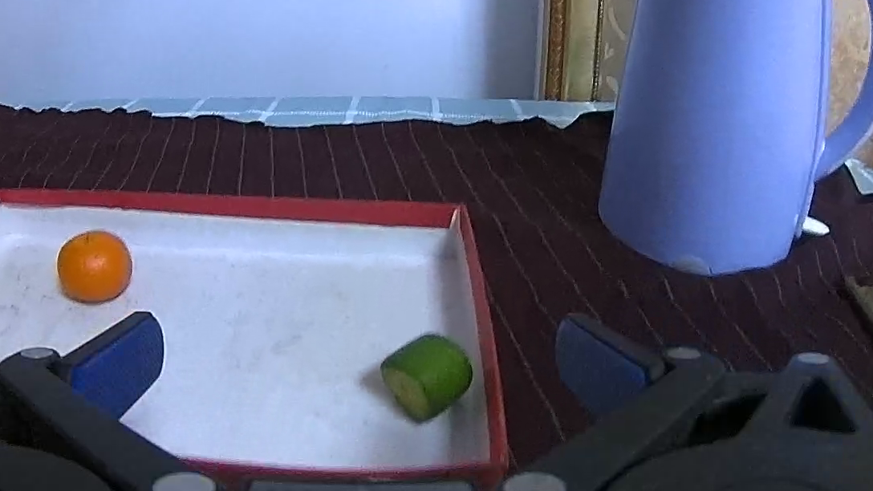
If the blue kettle @ column 721, row 149 is towed to the left on screen, is it being pulled toward the green fruit @ column 427, row 373?
(1) no (2) yes
(2)
If every pixel's x were replaced by width minus x, which side would the blue kettle @ column 721, row 149 land on, left or right?
(1) left (2) right
(1)
With x increasing to the right across the image, is the x-coordinate of the orange @ column 92, row 265 greater than that of the green fruit @ column 427, row 373?
(1) no (2) yes
(1)
In the picture, is moving to the orange @ column 92, row 265 from the centre a move away from or towards the left edge?
(1) away from (2) towards
(2)
In pixel coordinates with the origin at the top-left and y increasing downward, which has the larger y value: the orange @ column 92, row 265 or the blue kettle @ column 721, row 149?
(1) the orange (2) the blue kettle
(1)
